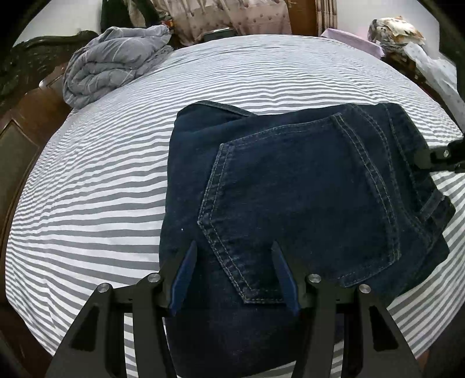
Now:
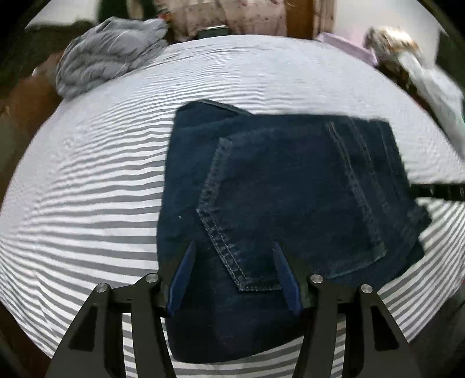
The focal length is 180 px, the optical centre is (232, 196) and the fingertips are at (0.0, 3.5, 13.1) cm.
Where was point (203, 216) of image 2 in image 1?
[205, 227]
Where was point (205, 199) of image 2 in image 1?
[206, 209]
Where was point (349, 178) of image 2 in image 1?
[361, 175]
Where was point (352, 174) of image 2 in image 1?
[366, 170]
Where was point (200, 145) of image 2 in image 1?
[202, 150]
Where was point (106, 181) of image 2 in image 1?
[112, 189]
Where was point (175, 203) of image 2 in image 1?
[177, 208]
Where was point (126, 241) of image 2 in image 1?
[132, 250]
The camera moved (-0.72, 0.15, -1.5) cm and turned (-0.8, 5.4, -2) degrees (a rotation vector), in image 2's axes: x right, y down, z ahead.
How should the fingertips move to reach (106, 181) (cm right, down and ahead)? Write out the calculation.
Match in image 1: (112, 189)
Lens distortion: too large to triangulate
Depth ≈ 21.4 cm
Right of the camera ≈ -18.4 cm
Down from the camera ≈ -2.1 cm
From the fingertips = (right, down, depth) − fingertips = (-18.4, -2.1, 21.4) − (0.0, 3.5, 13.1) = (-18.4, -5.6, 8.3) cm
Between the fingers? no
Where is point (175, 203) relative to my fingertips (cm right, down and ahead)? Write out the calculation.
Match in image 1: (177, 208)
Lens distortion: small
Corrected for the turn = (177, 208) rotated by (0.8, -5.4, 2) degrees = (158, 204)
Shift in x = 158 − 175 = -17 px
Pixels from centre = 158 − 232 = -74 px
Depth = (focal length × move right − pixels from centre × move ahead) / shift = (180 × (-0.72) − (-74) × (-1.5)) / (-17) = (-129.6 − 111) / (-17) = -240.6 / (-17) = 14.2 cm
Right of the camera ≈ -4.7 cm
Down from the camera ≈ 0.6 cm
From the fingertips = (right, down, depth) − fingertips = (-4.7, 0.6, 14.2) − (0.0, 3.5, 13.1) = (-4.7, -2.9, 1.1) cm
Between the fingers? no
